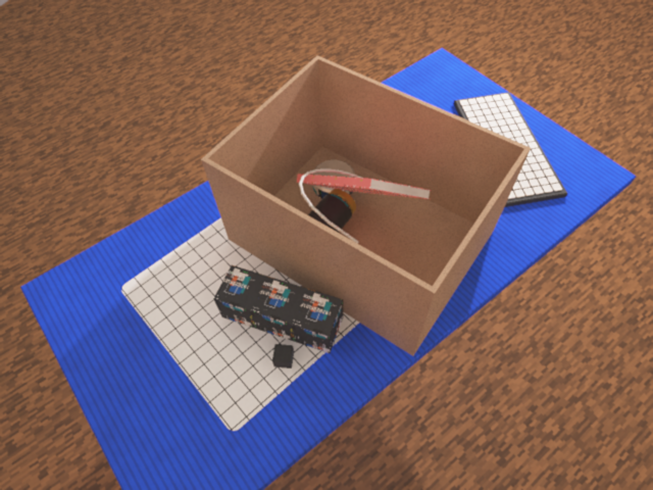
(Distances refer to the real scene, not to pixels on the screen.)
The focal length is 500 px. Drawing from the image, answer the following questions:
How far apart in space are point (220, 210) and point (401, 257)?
332mm

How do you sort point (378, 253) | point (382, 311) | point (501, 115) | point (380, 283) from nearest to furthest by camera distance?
point (380, 283), point (382, 311), point (378, 253), point (501, 115)

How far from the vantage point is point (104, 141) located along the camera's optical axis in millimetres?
2153

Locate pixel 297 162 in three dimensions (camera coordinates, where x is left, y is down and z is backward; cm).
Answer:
(5.9, -16.6, -100.1)

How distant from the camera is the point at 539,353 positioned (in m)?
1.586

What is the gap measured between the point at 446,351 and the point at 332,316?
942mm

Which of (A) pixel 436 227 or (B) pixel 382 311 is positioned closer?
(B) pixel 382 311

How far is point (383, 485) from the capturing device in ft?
4.560

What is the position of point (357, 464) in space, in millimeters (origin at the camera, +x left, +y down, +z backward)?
(-89, 630, -1420)

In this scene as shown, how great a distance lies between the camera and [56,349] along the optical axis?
2.711 ft

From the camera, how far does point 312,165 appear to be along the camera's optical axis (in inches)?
40.49

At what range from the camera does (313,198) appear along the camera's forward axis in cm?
98.2

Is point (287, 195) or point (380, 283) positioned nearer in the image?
point (380, 283)

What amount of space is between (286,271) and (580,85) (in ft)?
6.629

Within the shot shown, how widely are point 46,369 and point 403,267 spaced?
1311 mm

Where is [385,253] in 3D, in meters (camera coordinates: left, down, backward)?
(-0.107, 0.016, -0.908)

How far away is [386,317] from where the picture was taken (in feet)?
2.493

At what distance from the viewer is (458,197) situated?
0.914m

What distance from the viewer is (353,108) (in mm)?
913

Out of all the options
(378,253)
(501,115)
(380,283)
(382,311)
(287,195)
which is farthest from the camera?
(501,115)

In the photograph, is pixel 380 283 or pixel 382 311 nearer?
pixel 380 283

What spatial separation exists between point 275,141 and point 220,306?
12.21 inches

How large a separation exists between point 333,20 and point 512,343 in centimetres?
187.4
